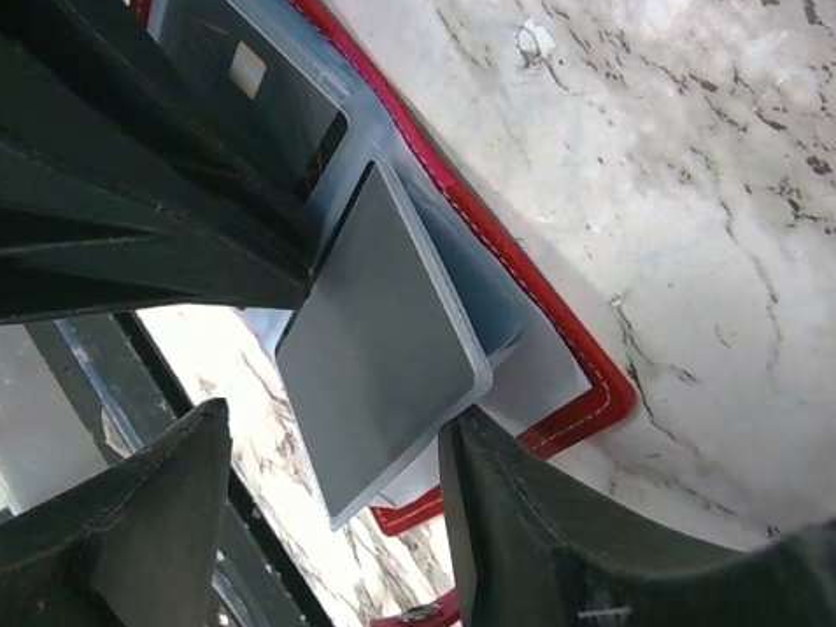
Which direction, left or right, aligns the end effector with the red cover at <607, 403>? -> From what I can see, right.
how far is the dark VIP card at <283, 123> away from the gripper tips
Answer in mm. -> The fingertips are 68 mm from the dark VIP card at <283, 123>.
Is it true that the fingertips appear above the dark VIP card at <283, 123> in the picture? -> No.
